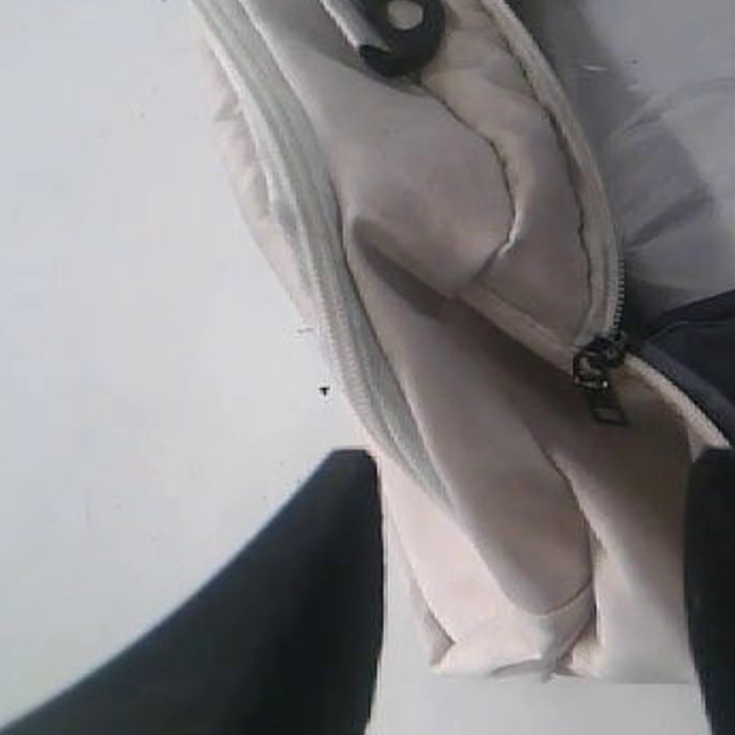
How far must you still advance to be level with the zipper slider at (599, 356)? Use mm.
148
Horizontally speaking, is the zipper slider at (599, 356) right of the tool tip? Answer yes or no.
Yes.
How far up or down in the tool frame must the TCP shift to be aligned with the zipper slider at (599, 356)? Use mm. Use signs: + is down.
53
